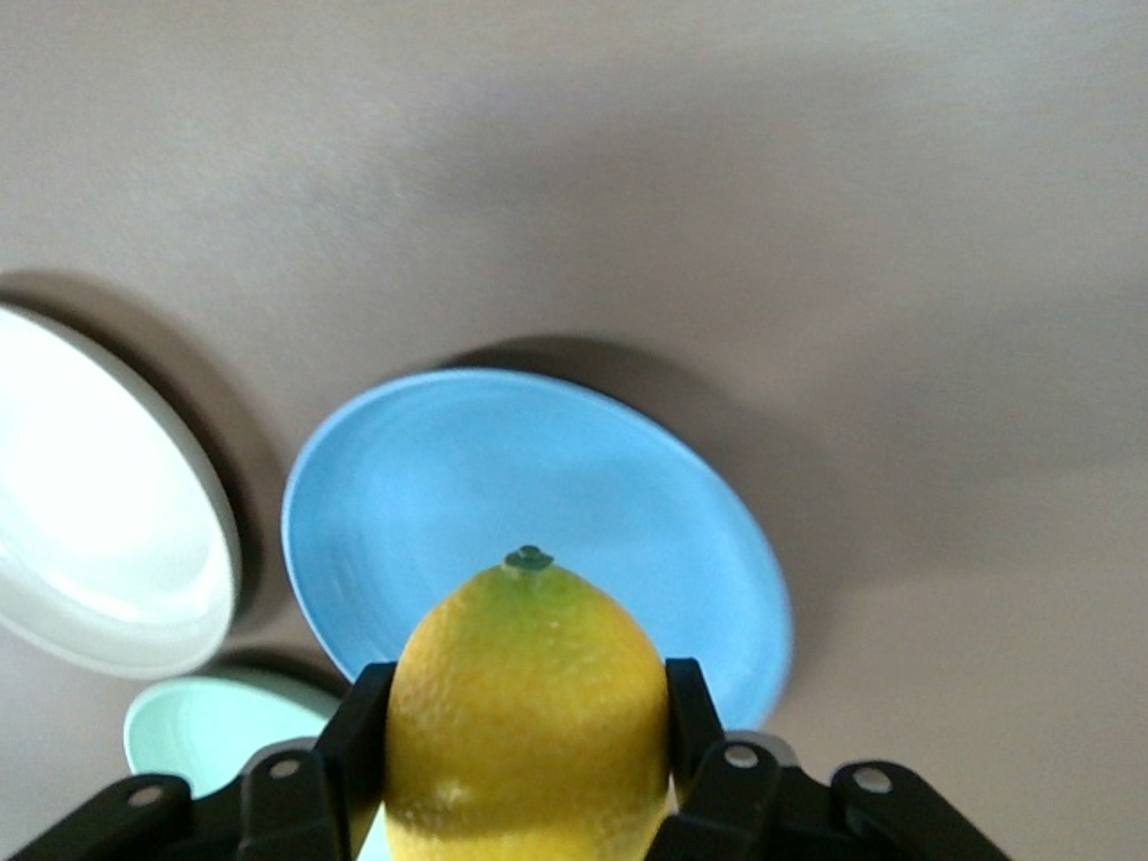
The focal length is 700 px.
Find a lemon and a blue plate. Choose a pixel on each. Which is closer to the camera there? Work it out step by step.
Lemon: at (528, 713), depth ≈ 11.7 cm
Blue plate: at (443, 470), depth ≈ 27.0 cm
Compare the depths: 11.7 < 27.0
Closer to the camera: lemon
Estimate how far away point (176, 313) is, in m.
0.28
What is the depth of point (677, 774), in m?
0.13
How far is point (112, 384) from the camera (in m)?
0.27
